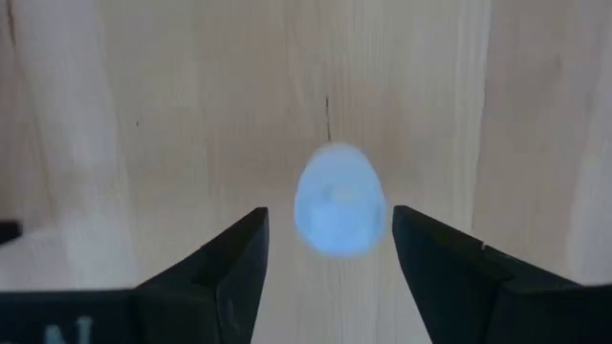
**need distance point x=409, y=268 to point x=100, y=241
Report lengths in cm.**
17.9 cm

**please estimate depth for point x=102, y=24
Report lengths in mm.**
158 mm

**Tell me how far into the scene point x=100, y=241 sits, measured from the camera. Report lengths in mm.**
185 mm

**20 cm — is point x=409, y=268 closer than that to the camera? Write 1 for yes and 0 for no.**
1

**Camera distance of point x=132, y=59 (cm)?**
16.0 cm

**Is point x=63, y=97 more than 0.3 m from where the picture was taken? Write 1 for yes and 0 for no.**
0

